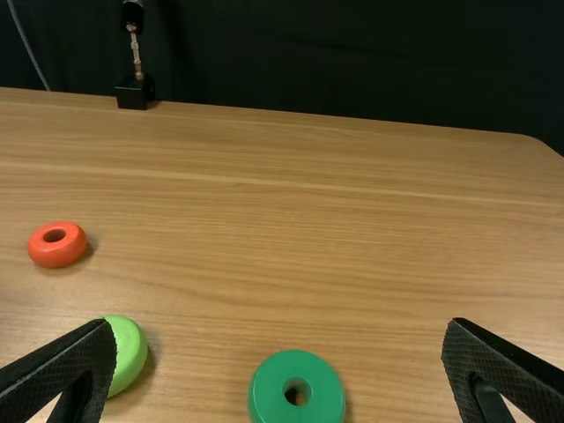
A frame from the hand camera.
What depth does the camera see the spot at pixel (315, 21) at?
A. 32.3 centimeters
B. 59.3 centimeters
B
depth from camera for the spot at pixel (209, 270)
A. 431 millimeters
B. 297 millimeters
B
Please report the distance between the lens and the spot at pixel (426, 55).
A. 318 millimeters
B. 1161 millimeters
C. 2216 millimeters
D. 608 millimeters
D
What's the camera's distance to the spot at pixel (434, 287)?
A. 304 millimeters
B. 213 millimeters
A
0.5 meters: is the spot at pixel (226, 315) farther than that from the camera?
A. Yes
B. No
B
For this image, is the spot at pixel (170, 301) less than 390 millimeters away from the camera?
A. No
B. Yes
B
